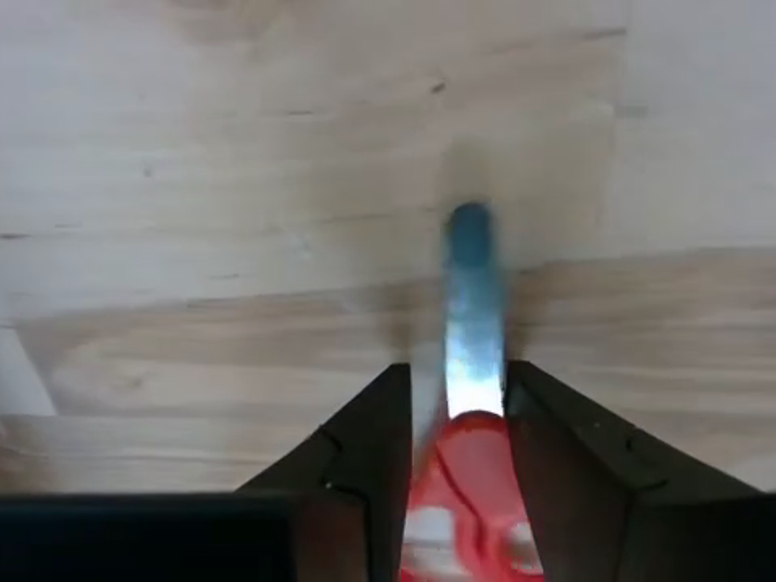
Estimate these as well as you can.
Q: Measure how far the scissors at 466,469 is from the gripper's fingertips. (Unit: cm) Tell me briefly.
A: The scissors at 466,469 is located 1.7 centimetres from the end effector's fingertips.
